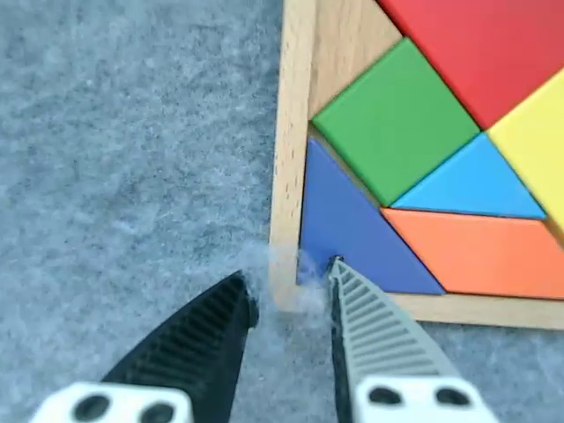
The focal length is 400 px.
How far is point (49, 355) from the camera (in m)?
0.146
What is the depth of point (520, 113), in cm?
11.4
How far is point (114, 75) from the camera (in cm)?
12.5
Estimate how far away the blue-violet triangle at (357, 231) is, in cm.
12.5
